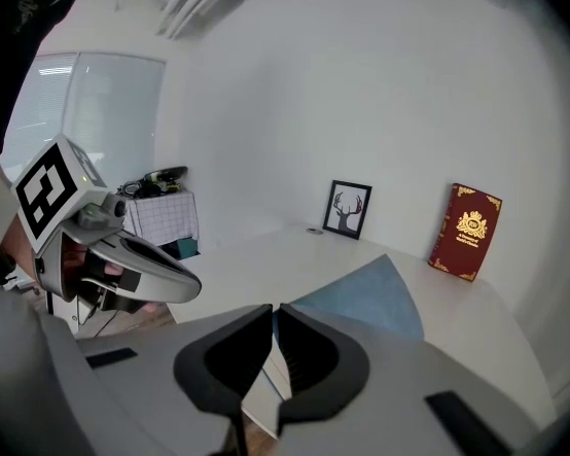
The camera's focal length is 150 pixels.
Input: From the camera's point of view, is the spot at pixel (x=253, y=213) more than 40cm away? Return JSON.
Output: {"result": true}
